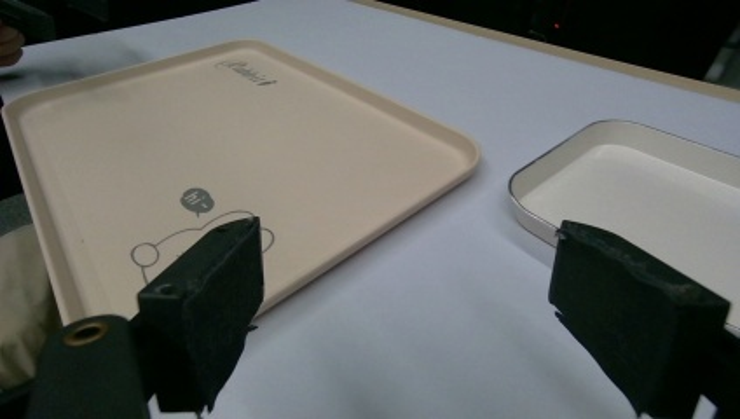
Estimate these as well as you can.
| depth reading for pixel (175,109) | 0.367 metres |
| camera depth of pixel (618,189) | 0.256 metres |
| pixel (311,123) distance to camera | 0.332 metres |
